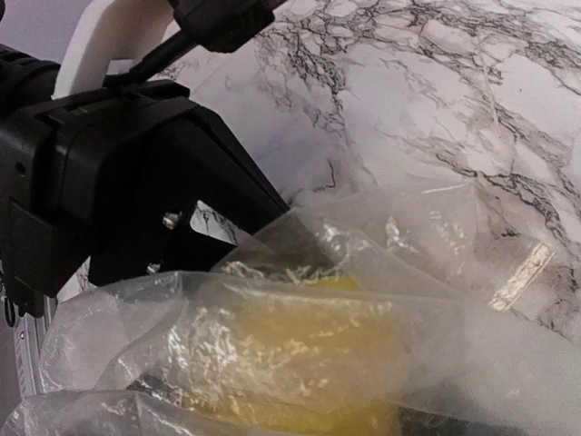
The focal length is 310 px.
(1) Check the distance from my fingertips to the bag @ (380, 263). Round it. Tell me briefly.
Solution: Distance from the fingertips to the bag @ (380, 263): 5 centimeters.
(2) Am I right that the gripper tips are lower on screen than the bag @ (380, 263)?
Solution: Yes.
